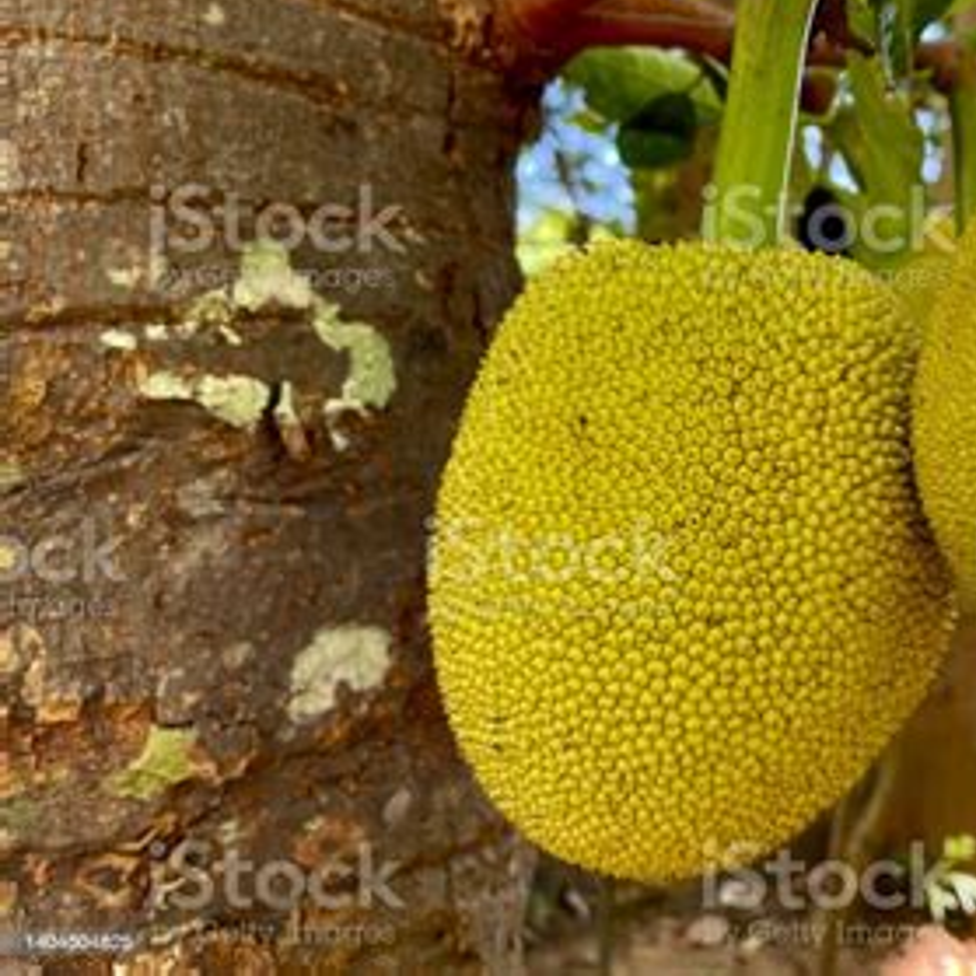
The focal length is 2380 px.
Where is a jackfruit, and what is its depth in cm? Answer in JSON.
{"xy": [683, 554], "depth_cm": 96.7}
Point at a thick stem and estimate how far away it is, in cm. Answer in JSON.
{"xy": [764, 110], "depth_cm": 112.8}
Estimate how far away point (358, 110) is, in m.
1.072
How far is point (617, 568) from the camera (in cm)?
96.2
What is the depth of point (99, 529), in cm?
97.5
